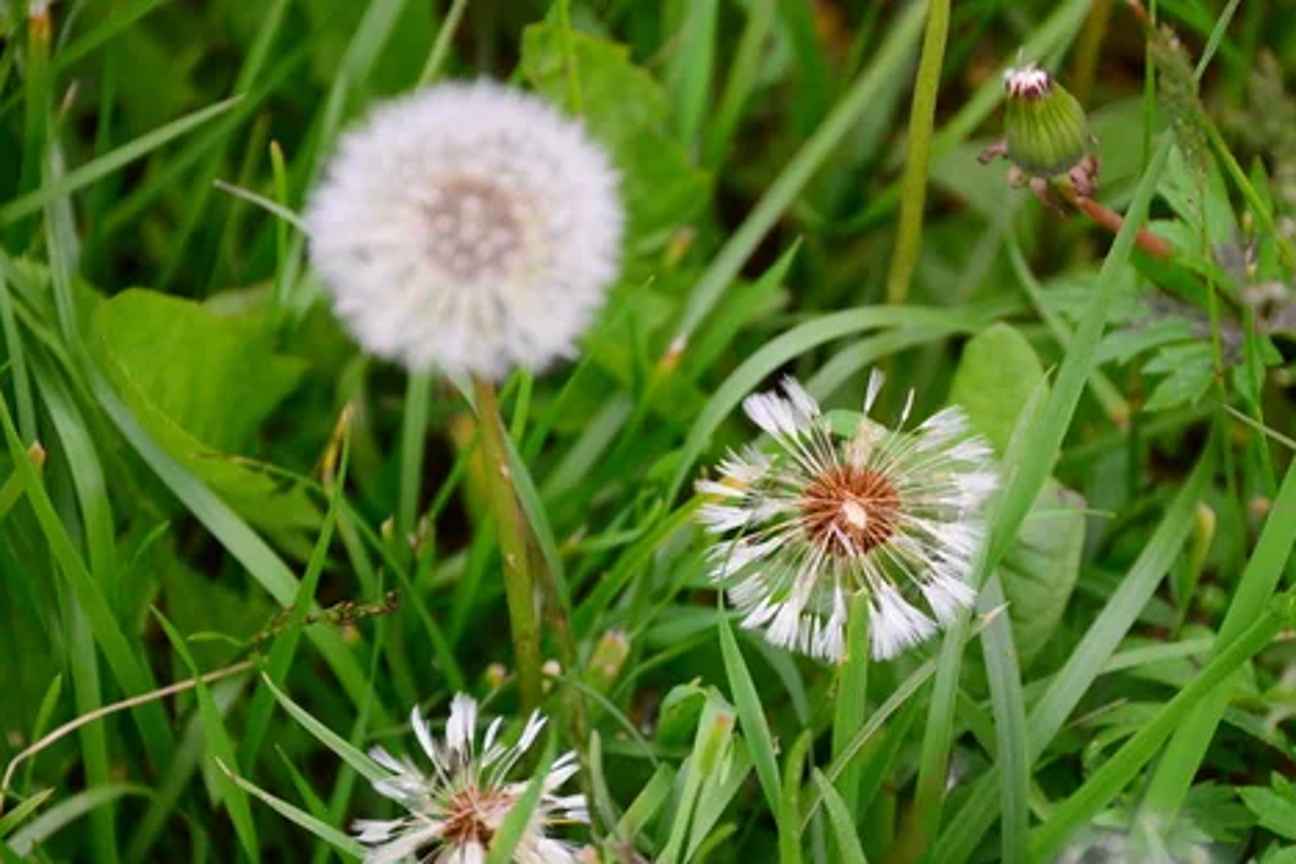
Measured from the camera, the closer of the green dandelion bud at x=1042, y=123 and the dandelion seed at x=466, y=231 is the dandelion seed.
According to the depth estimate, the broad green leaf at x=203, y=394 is 48.1 centimeters from the camera.
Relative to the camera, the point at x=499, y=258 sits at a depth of 36.1 centimeters.
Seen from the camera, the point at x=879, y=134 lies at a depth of 58.8 centimeters.
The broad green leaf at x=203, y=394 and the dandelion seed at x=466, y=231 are 13.6 centimeters apart.
